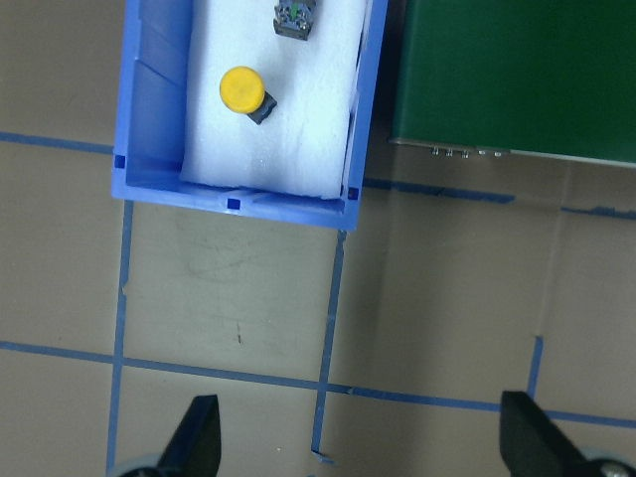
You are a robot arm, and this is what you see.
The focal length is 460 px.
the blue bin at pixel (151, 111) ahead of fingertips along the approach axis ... 262 millimeters
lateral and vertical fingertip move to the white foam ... 44 millimeters to the left, 109 millimeters up
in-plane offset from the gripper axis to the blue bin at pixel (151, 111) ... 163 millimeters to the left, 142 millimeters up
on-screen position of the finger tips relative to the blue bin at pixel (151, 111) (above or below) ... below
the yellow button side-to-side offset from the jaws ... 81 millimeters to the left
